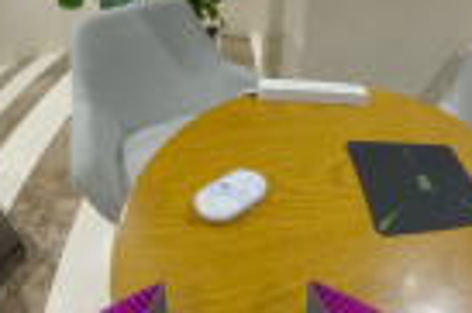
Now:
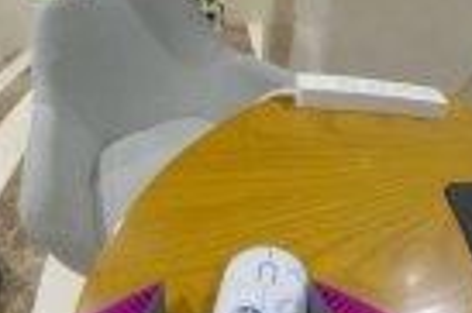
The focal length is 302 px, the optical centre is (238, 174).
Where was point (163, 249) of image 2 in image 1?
[176, 166]
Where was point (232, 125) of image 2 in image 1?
[217, 110]
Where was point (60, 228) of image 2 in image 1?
[100, 184]
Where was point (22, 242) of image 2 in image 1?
[46, 221]
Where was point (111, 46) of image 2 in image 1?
[134, 57]
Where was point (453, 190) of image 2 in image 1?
[352, 146]
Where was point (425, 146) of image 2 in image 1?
[342, 121]
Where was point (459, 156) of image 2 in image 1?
[369, 127]
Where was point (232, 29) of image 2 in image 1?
[236, 39]
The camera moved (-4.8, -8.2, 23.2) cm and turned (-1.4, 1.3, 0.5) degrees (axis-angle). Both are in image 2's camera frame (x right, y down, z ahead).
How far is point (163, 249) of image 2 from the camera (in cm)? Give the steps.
In image 1: (176, 166)
Lens distortion: small
Without the rotation = (176, 166) rotated by (1.4, -1.3, -0.5) degrees = (169, 159)
Disparity in y = 159 - 249 = -90 px
Pixels from centre = 159 - 174 = -15 px
Depth = (focal length * move down - pixels from centre * move ahead) / disparity = (302 * (-8.2) - (-15) * 23.2) / (-90) = (-2476.4 - (-348)) / (-90) = -2128.4 / (-90) = 23.6 cm
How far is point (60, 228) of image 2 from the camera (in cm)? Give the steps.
In image 1: (100, 184)
Lens distortion: too large to triangulate
Estimated depth ≈ 44.7 cm
